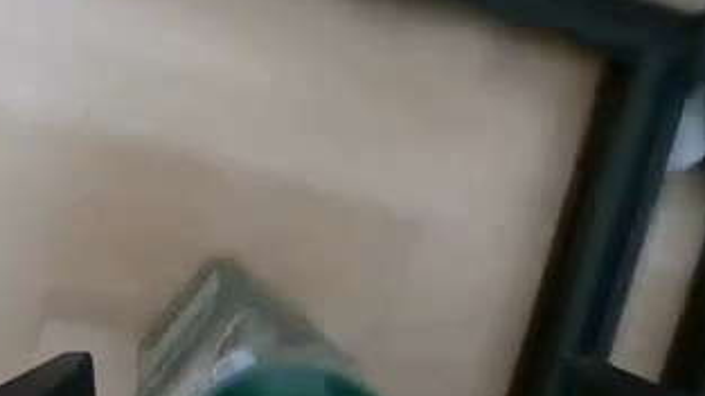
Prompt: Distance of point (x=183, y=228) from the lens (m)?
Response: It's roughly 0.220 m from the lens.

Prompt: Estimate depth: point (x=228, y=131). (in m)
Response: 0.222 m, roughly.

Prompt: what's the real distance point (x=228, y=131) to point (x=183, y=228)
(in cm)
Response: 3.3 cm

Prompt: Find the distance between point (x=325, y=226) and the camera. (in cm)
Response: Point (x=325, y=226) sits about 23.2 cm away.

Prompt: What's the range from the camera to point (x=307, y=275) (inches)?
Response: That's 9.1 in.

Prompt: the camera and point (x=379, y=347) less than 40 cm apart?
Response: yes

